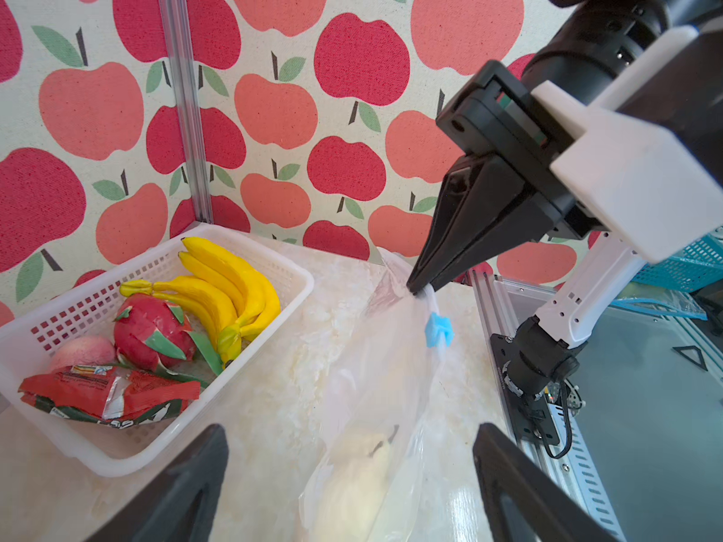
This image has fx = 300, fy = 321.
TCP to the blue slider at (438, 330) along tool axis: 7 cm
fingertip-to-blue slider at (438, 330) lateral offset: right 5 cm
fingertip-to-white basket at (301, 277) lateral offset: left 9 cm
